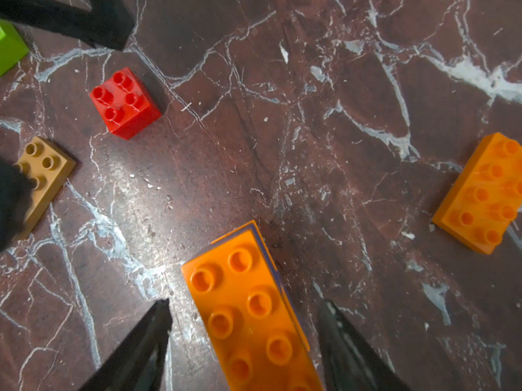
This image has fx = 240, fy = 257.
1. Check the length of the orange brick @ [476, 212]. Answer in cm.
Approx. 6.3 cm.
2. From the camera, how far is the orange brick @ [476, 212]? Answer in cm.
Approx. 14.2 cm.
